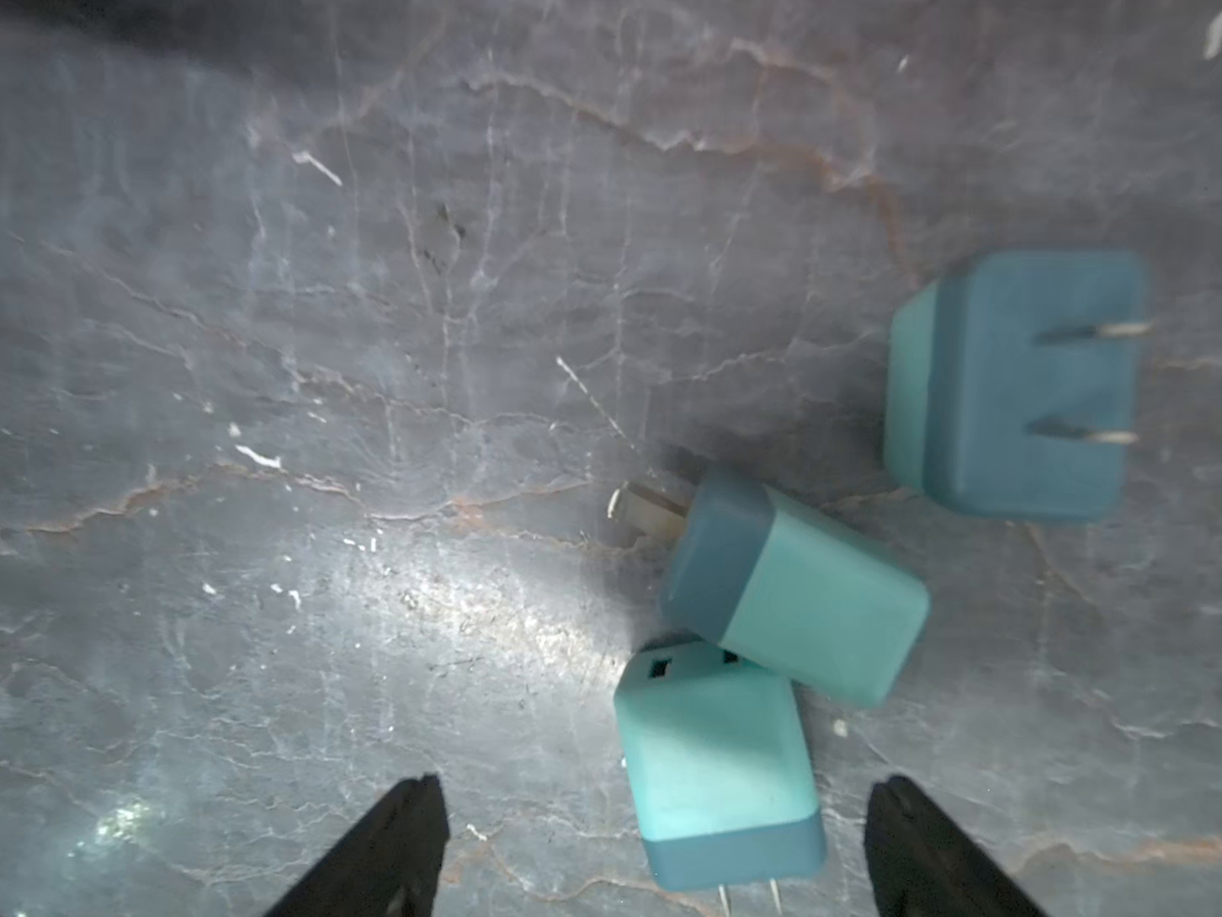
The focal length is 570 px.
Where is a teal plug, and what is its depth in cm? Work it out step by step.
Location: (707, 715)
Edges: (631, 789), (806, 752)
Apparent span = √((806 − 631)² + (789 − 752)²) = 179 px
Actual span ≈ 4.0 cm
Distance from the camera = focal length × actual span / apparent span = 570 × 4.0 / 179 = 12.7 cm
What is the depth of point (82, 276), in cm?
15.8
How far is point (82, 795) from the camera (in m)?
0.180
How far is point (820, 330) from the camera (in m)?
0.135
